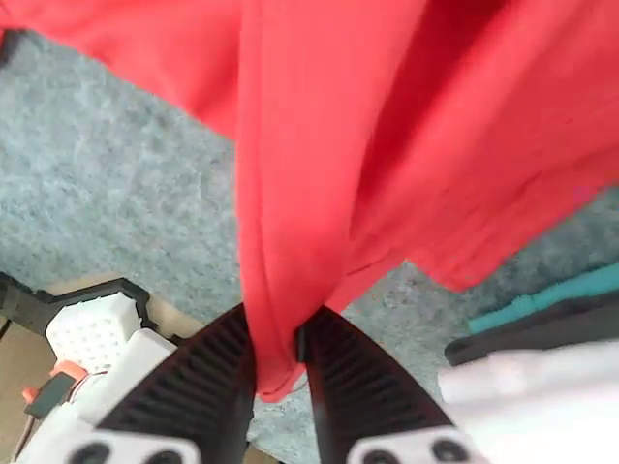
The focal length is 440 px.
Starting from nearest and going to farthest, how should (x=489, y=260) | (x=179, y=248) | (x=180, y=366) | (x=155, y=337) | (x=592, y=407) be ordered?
(x=180, y=366), (x=592, y=407), (x=489, y=260), (x=179, y=248), (x=155, y=337)

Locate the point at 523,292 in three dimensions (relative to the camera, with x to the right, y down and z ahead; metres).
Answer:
(0.089, 0.025, 0.180)

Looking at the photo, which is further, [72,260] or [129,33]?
[72,260]

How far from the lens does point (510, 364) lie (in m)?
0.147

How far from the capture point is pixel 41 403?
0.261m

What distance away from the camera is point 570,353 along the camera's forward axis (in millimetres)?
140

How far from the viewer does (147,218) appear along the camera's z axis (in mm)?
202

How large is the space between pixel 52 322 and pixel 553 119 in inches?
10.10

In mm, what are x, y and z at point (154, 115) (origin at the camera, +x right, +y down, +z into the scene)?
(-59, -44, 169)

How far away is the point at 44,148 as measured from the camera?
0.627ft

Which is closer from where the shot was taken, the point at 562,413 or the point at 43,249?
the point at 562,413

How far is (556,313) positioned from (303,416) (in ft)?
0.563

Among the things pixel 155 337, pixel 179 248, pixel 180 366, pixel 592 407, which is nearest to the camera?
pixel 180 366

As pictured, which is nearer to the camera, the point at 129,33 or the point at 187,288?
the point at 129,33

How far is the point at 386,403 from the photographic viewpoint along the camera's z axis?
8.8 cm

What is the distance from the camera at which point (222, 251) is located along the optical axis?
204 mm

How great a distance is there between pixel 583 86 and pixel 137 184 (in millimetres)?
168

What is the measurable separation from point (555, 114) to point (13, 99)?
0.198 meters

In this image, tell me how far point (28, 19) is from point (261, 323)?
12.5cm

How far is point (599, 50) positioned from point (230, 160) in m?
0.125

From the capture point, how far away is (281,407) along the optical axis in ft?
0.898

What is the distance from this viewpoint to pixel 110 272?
0.234 meters

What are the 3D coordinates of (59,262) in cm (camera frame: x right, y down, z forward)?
(-13.3, 1.6, 23.6)
